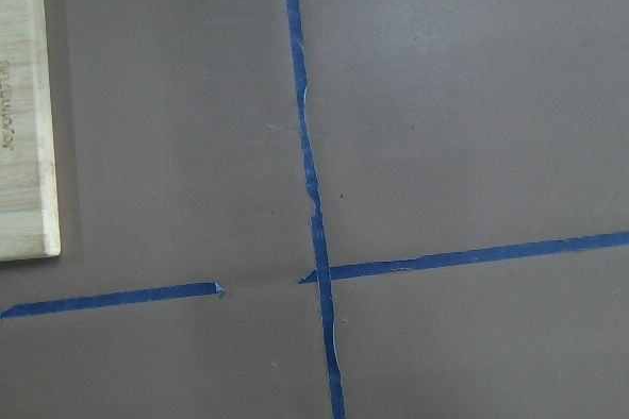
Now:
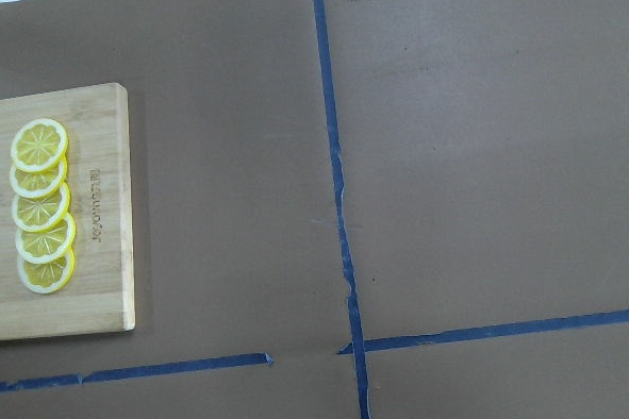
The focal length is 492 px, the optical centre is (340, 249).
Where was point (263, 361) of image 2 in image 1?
[212, 291]
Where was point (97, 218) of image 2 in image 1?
[8, 121]
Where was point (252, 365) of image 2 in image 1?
[200, 296]
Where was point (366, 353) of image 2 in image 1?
[332, 282]
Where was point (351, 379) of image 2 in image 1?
[315, 311]
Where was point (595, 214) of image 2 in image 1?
[602, 119]
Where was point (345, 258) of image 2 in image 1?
[308, 172]
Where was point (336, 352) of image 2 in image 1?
[298, 281]
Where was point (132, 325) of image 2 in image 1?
[57, 251]
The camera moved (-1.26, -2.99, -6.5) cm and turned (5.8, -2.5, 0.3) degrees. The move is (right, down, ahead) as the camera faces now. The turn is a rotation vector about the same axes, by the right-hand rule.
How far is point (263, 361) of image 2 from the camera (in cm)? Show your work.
In image 1: (212, 291)
Lens distortion: small
Corrected for the turn = (212, 291) rotated by (-5.8, 2.5, -0.3) degrees = (233, 342)
Parallax in x = 233 - 263 = -30 px
Pixels from centre = 233 - 340 = -107 px
Depth = (focal length * move right - pixels from centre * move ahead) / parallax = (492 * (-1.26) - (-107) * (-6.5)) / (-30) = (-619.92 - 695.5) / (-30) = -1315.42 / (-30) = 43.8 cm
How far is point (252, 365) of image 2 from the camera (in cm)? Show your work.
In image 1: (200, 296)
Lens distortion: small
Corrected for the turn = (200, 296) rotated by (-5.8, 2.5, -0.3) degrees = (221, 347)
Parallax in x = 221 - 252 = -31 px
Pixels from centre = 221 - 340 = -119 px
Depth = (focal length * move right - pixels from centre * move ahead) / parallax = (492 * (-1.26) - (-119) * (-6.5)) / (-31) = (-619.92 - 773.5) / (-31) = -1393.42 / (-31) = 44.9 cm
